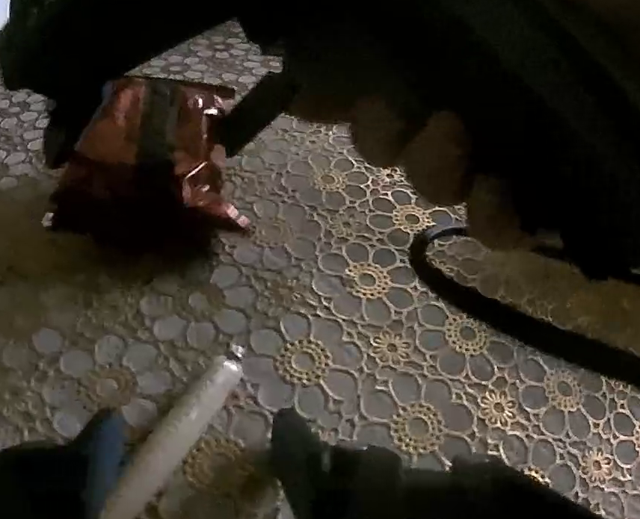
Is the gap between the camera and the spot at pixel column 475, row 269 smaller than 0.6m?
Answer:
yes
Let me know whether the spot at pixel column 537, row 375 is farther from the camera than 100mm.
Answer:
yes
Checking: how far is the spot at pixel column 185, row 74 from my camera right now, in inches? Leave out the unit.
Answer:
13.1
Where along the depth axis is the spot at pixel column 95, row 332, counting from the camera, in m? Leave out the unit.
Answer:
0.182
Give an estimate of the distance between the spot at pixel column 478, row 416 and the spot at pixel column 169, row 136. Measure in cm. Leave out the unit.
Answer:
15.7
